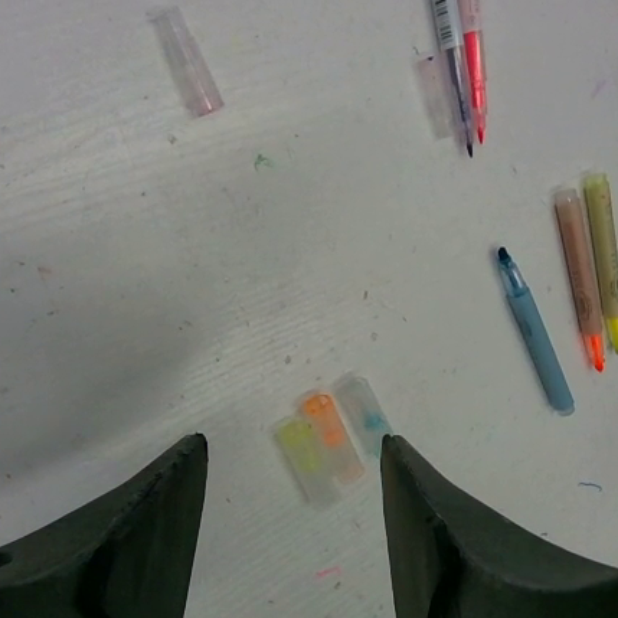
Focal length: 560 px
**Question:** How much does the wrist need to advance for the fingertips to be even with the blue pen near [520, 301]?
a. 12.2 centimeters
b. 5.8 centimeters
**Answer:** a

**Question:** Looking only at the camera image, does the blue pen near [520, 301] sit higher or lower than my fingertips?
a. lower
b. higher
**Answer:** b

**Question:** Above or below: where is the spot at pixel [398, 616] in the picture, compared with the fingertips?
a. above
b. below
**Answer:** b

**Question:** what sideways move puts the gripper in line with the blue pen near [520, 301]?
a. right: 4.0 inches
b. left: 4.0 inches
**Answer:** a

